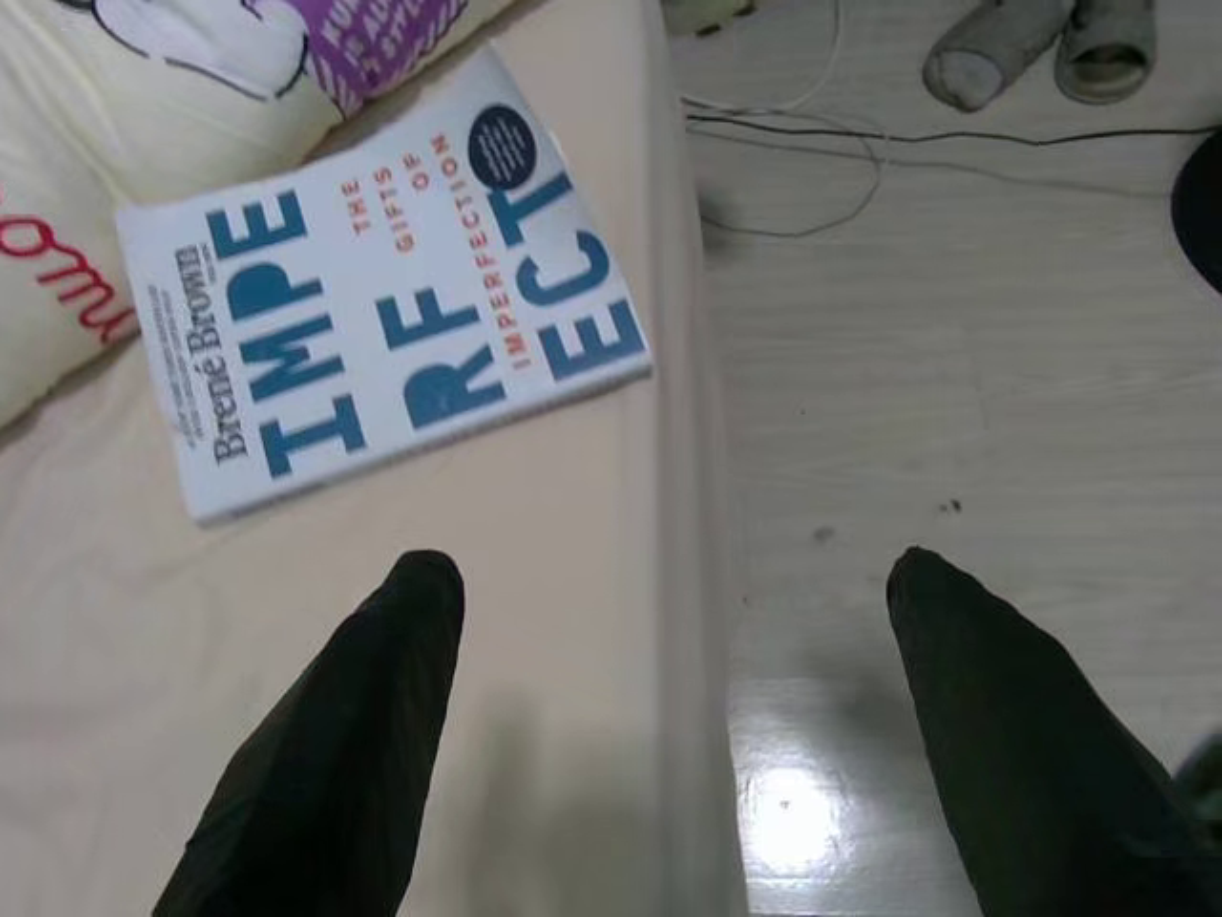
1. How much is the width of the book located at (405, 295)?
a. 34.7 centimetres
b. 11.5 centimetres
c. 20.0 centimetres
c.
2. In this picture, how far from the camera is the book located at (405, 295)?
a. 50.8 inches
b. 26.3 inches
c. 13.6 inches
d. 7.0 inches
c.
